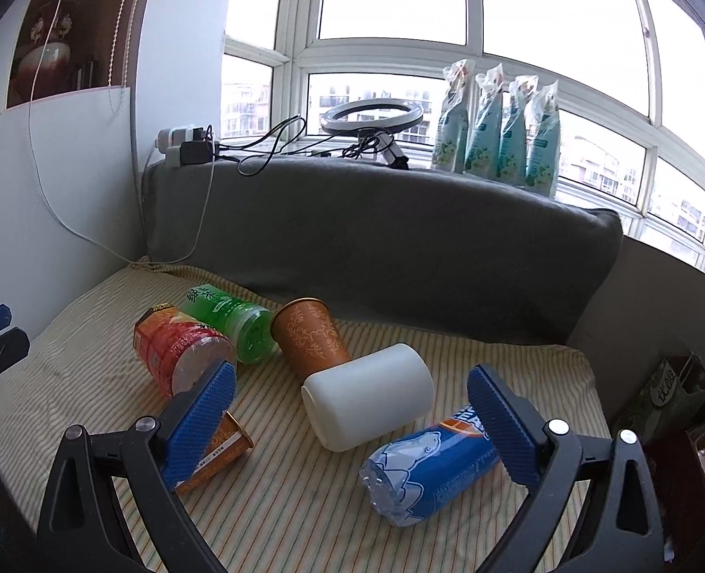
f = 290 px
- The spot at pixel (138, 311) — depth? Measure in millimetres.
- 360 mm.
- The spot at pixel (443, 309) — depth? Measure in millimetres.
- 402 mm.
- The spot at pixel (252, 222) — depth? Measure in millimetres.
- 416 mm.
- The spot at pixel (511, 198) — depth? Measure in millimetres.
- 316 mm.
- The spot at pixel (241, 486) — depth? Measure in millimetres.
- 182 mm.
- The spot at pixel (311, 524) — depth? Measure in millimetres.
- 161 mm.
